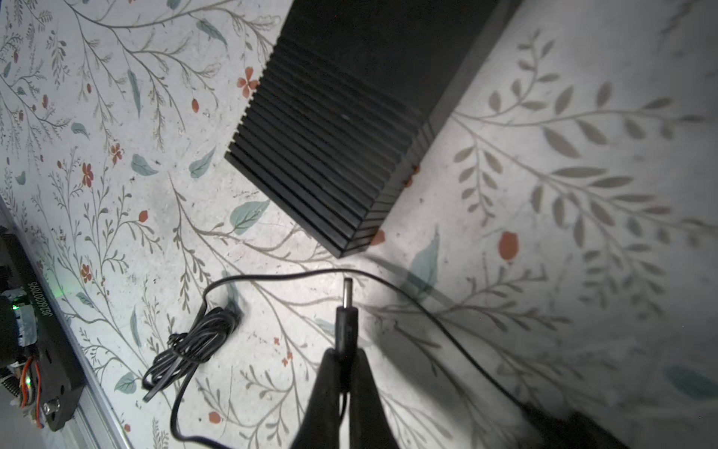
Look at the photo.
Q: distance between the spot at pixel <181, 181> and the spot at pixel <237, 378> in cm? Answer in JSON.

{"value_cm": 11.7}

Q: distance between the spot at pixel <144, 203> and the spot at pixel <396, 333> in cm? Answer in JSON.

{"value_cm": 18.5}

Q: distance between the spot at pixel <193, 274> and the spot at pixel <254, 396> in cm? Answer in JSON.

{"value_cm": 7.7}

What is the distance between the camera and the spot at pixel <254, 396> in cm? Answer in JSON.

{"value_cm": 14.0}

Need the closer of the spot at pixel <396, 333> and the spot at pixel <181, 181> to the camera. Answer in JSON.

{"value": "spot at pixel <396, 333>"}

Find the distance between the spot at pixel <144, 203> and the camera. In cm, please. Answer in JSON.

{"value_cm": 17.6}

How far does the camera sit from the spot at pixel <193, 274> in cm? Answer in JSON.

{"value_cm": 15.7}

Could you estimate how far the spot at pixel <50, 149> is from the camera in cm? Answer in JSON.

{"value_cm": 23.4}

